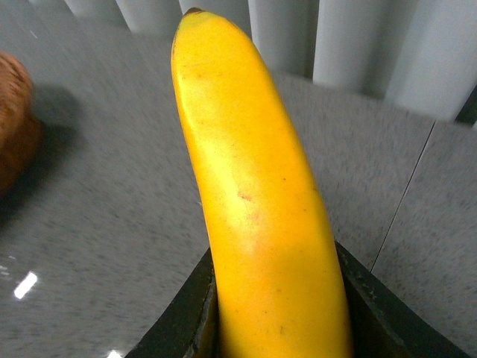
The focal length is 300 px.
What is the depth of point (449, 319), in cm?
20.2
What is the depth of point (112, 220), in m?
0.288
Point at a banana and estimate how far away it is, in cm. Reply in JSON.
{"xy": [253, 194], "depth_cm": 7.4}
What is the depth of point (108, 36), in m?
0.499
